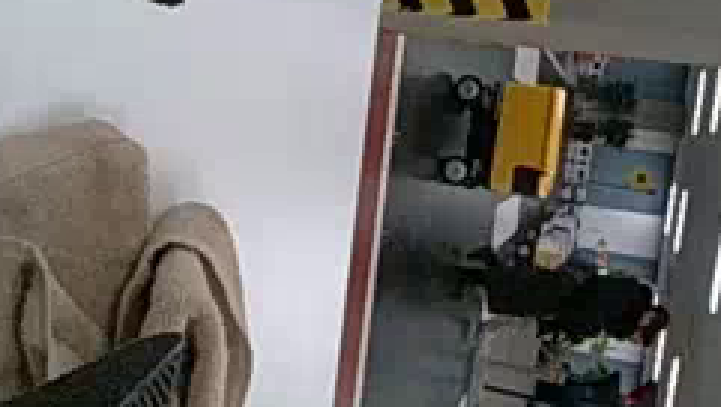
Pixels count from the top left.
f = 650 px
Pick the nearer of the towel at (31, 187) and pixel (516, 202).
The towel at (31, 187)
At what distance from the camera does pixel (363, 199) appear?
10.0 feet
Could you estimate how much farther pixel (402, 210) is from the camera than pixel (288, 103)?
10.3 feet
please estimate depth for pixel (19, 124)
1.1 feet
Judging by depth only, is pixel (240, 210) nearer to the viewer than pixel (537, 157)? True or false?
True
